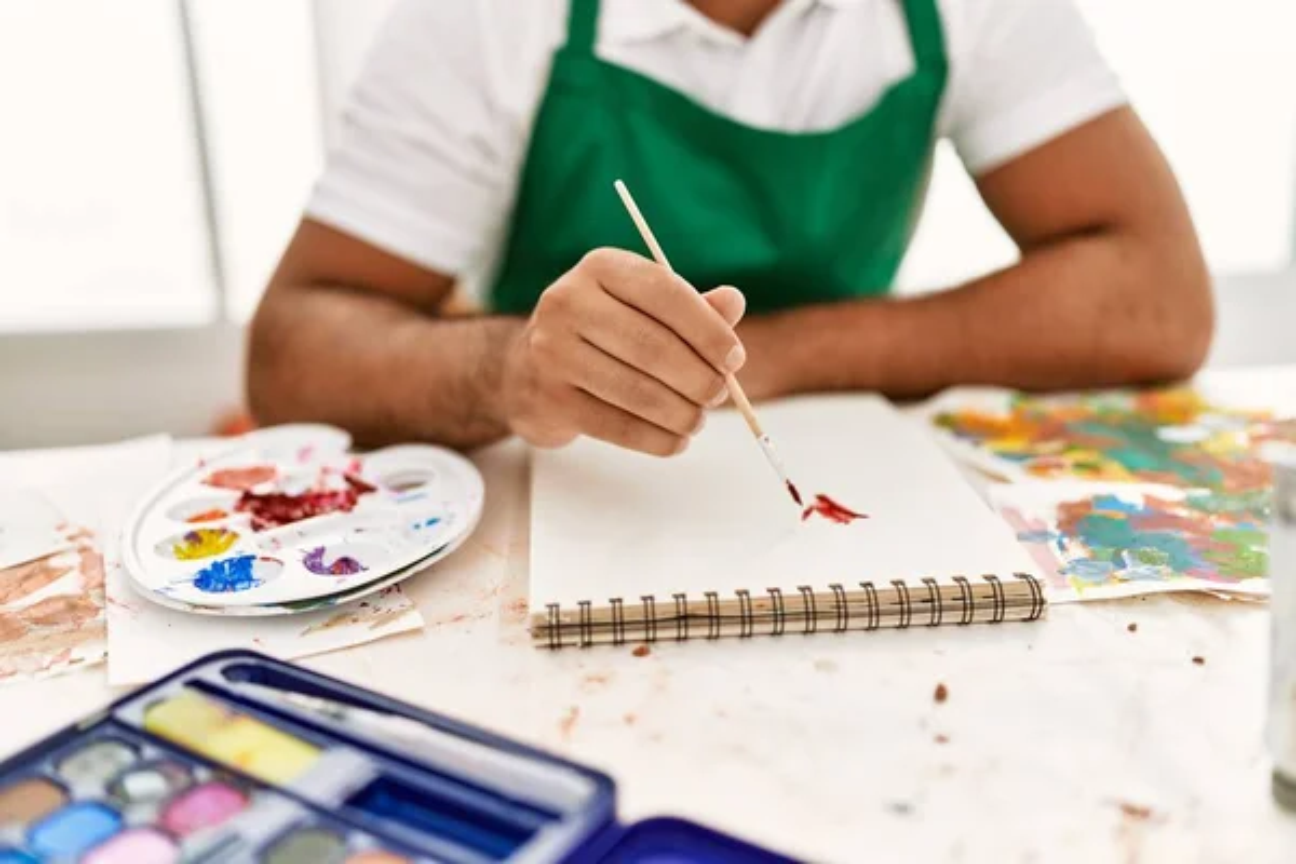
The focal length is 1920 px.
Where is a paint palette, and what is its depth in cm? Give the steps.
Location: (299, 521)
Endpoints: (122, 556), (480, 491)
Size in pixels = √((480 − 122)² + (556 − 491)²) = 364 px
True size ≈ 16.4 cm
Distance = focal length × true size ÷ size in pixels = 1920 × 16.4 ÷ 364 = 86.5 cm
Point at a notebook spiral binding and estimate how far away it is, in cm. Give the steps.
Location: (795, 612)
Endpoints: (532, 629), (1042, 595)
Size in pixels = √((1042 − 532)² + (629 − 595)²) = 511 px
True size ≈ 20.8 cm
Distance = focal length × true size ÷ size in pixels = 1920 × 20.8 ÷ 511 = 78.2 cm
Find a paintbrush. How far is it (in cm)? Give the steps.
Location: (729, 379)
Endpoints: (616, 184), (802, 504)
Size in pixels = √((802 − 616)² + (504 − 184)²) = 370 px
True size ≈ 16.2 cm
Distance = focal length × true size ÷ size in pixels = 1920 × 16.2 ÷ 370 = 84.1 cm
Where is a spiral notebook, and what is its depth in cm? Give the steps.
Location: (763, 543)
Endpoints: (534, 543), (1009, 530)
Size in pixels = √((1009 − 534)² + (543 − 530)²) = 475 px
True size ≈ 20.6 cm
Distance = focal length × true size ÷ size in pixels = 1920 × 20.6 ÷ 475 = 83.3 cm
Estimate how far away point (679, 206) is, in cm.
113.4
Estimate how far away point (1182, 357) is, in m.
1.079
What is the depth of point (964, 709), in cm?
73.3
